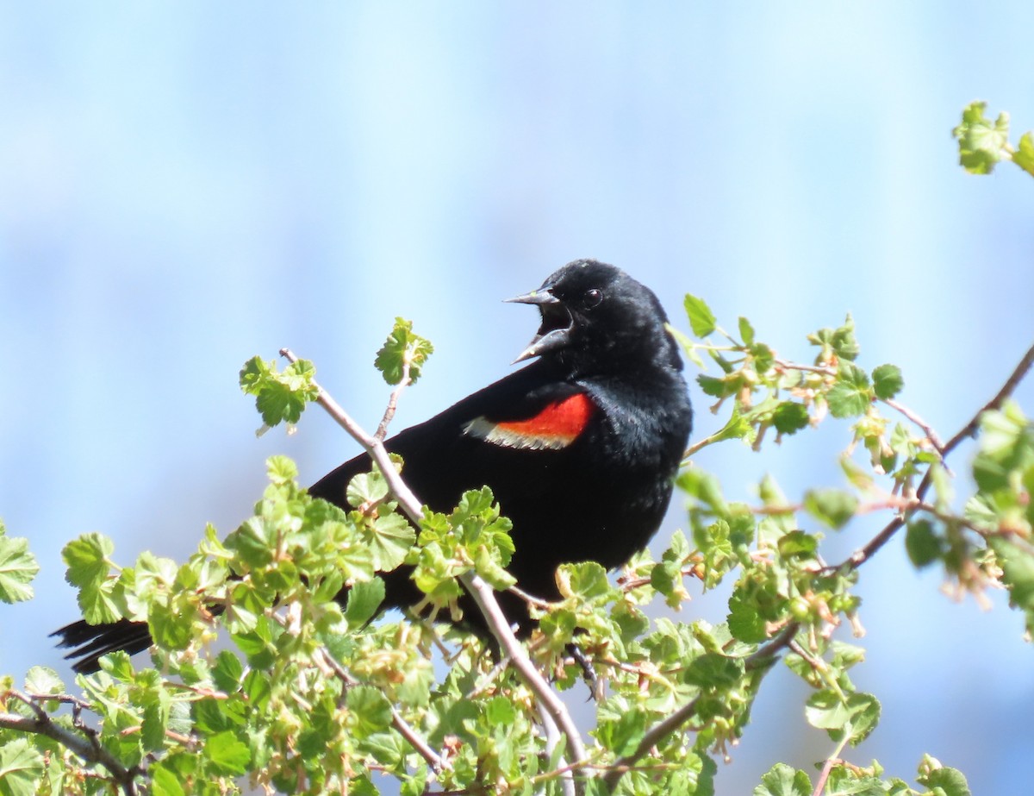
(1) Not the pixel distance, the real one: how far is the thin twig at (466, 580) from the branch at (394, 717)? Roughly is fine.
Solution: ~4 cm
